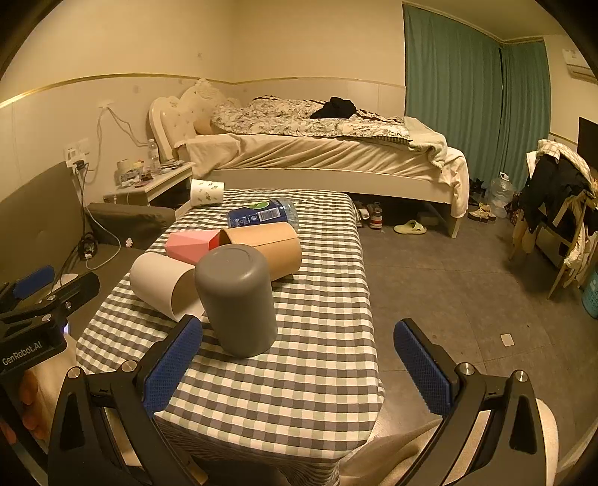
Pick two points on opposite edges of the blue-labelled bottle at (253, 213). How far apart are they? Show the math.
True size ≈ 11.1 cm
Endpoints: (227, 213), (296, 213)
Apparent size = 296 − 227 = 69 px
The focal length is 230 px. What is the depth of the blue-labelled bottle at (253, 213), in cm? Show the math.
Distance from the camera = focal length × true size / apparent size = 230 × 11.1 / 69 = 37.0 cm
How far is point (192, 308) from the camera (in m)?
0.268
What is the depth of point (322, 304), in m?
0.278
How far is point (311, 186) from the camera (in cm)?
131.6
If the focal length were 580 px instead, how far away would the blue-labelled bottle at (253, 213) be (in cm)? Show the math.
Distance from the camera = focal length × true size / apparent size = 580 × 11.1 / 69 = 93.3 cm
